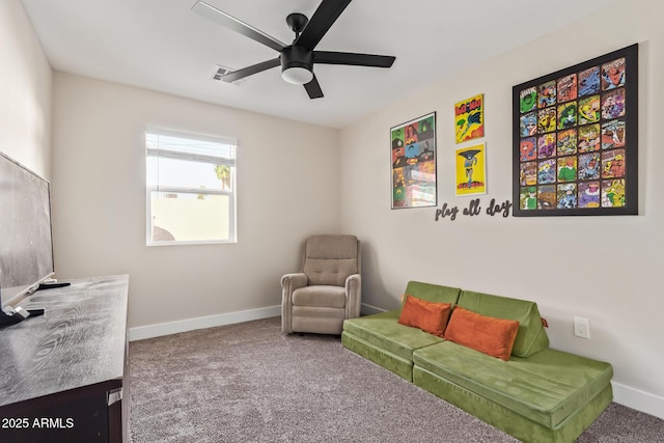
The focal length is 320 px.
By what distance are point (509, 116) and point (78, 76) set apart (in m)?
3.88

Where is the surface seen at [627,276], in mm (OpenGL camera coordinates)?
(1861, -347, -2035)

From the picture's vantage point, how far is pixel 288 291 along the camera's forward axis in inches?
132

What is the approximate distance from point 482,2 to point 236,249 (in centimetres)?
325

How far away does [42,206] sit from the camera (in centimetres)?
197

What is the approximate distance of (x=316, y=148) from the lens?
14.7 feet

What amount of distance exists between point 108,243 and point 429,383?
3.12 meters

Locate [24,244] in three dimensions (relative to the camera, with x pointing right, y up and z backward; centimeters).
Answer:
(-145, -11, -152)

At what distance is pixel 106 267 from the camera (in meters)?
3.13

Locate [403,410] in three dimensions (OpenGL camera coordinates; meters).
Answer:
(0.44, -1.17, -2.01)

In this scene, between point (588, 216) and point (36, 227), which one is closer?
point (36, 227)

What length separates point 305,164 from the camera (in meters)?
4.38

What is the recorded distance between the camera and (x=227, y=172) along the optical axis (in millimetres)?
3840

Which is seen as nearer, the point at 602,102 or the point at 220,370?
the point at 602,102

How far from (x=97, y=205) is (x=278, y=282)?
209cm

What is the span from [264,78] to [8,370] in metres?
2.82

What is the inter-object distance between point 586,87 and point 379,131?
211 centimetres

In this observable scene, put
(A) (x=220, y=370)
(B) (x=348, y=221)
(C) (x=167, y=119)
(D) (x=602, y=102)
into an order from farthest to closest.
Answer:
(B) (x=348, y=221)
(C) (x=167, y=119)
(A) (x=220, y=370)
(D) (x=602, y=102)

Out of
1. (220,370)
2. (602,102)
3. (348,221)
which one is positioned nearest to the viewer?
(602,102)

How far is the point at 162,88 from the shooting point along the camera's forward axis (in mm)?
3301

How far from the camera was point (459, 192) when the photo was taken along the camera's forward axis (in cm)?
303

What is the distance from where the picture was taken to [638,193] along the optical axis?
6.50ft

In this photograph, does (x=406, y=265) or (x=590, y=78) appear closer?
(x=590, y=78)
